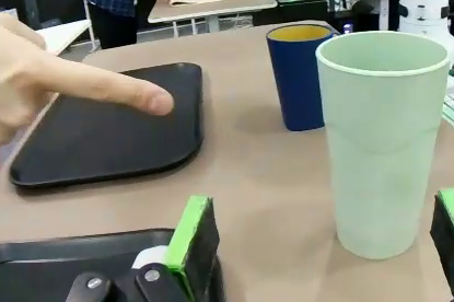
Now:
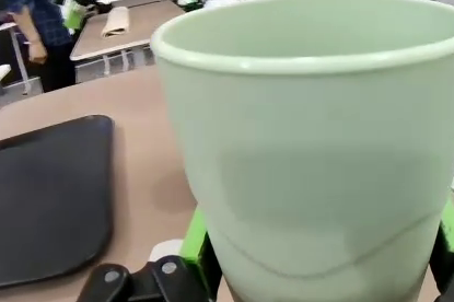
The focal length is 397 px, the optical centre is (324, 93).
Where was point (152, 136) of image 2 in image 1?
[236, 81]
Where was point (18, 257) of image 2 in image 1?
[117, 158]
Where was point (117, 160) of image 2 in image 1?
[206, 96]
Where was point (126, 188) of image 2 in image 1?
[214, 116]
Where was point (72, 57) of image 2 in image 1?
[150, 19]
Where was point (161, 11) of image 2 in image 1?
out of view
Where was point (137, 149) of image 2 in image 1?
[223, 90]
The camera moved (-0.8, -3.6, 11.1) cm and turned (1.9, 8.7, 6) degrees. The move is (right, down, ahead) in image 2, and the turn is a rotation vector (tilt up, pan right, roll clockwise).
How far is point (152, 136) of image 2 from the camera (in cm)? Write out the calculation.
Match in image 1: (236, 81)
Lens distortion: too large to triangulate
Depth ≈ 49.8 cm
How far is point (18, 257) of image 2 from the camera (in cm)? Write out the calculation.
Match in image 1: (117, 158)
Lens distortion: too large to triangulate
Depth ≈ 27.3 cm
